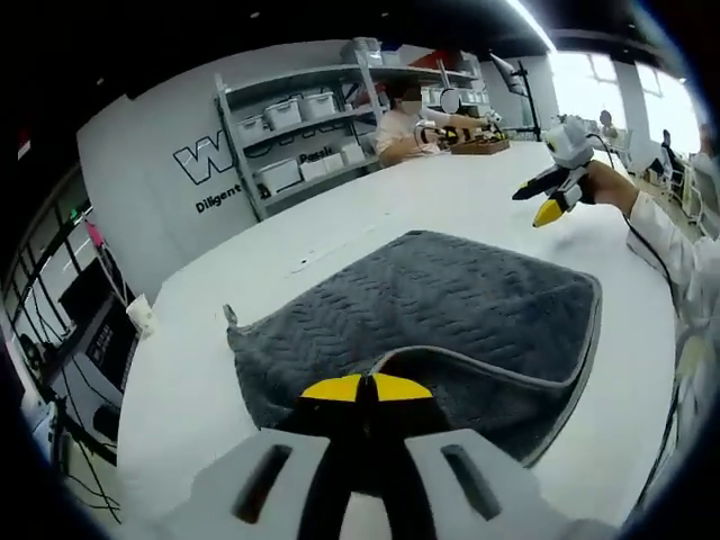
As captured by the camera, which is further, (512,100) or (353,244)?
(512,100)

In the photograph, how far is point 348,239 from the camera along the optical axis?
48.8 centimetres

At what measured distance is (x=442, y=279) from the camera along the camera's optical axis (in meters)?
0.280

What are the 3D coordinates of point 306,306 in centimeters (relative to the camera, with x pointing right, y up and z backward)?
(-7.7, -4.8, -30.6)

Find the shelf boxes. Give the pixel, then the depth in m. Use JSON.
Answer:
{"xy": [295, 110], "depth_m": 1.708}

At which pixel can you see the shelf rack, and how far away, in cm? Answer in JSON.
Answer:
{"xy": [304, 135], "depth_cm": 243.0}

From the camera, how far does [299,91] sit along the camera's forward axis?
2.153 meters

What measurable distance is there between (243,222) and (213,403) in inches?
98.71

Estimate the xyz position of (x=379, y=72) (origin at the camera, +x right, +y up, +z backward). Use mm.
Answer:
(189, 2447, -2189)

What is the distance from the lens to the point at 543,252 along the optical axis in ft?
0.882

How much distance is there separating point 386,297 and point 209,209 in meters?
2.530

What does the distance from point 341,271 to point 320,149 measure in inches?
107.48

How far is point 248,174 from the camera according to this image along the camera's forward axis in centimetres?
169.9

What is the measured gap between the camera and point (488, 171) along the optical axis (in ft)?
2.273

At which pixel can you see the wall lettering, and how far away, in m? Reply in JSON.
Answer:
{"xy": [218, 199], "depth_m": 2.105}

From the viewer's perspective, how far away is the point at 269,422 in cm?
16.7

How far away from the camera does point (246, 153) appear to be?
6.963 ft

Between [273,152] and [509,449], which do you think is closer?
[509,449]

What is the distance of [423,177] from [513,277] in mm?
673

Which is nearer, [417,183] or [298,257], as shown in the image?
[298,257]
